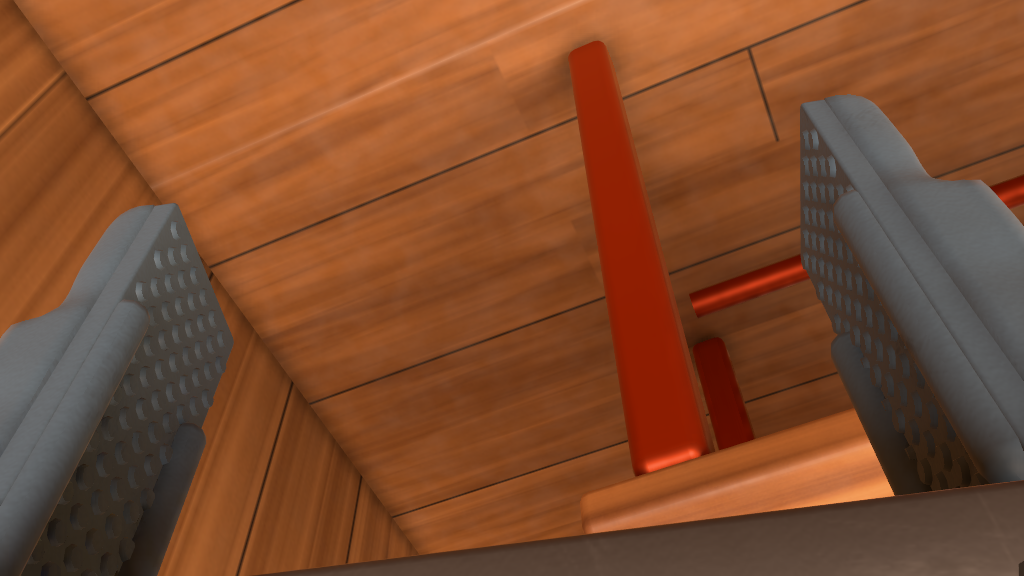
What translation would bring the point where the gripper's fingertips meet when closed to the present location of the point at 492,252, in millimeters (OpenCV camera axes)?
(-25, -41, 1215)

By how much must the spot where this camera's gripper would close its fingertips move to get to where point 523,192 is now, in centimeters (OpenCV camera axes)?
(1.8, -12.1, 116.2)

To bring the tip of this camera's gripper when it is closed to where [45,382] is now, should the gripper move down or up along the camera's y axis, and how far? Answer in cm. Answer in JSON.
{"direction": "down", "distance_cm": 2.0}

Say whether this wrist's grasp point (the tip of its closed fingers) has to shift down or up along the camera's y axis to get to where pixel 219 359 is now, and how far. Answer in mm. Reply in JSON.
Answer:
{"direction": "down", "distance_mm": 21}

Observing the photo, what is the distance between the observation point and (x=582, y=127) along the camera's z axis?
1.01 meters

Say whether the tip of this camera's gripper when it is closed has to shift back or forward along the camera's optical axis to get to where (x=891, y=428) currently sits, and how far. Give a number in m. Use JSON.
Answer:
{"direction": "back", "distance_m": 0.038}

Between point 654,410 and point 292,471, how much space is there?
89.7 centimetres

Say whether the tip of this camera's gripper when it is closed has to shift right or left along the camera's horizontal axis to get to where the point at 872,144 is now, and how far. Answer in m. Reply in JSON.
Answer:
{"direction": "right", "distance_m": 0.050}

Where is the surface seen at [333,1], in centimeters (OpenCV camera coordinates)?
(-21.6, -34.7, 116.9)

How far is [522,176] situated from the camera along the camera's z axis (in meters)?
1.30

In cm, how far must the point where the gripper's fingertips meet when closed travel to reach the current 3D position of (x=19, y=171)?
106.9

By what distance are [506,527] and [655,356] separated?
42.74 inches

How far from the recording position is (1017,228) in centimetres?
10.5

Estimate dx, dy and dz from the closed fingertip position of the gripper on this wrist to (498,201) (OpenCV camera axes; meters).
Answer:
(-0.016, -0.110, 1.170)

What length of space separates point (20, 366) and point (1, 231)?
101.1cm

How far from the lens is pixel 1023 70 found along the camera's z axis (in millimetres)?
1224

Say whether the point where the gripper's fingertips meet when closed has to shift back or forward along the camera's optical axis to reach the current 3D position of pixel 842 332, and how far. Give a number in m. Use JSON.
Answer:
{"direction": "back", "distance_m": 0.020}

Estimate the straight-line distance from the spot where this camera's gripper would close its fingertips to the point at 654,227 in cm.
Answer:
70.1

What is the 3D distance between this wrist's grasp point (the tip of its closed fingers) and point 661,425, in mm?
476

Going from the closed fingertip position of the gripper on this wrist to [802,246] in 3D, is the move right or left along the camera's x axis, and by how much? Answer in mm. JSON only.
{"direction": "right", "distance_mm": 49}
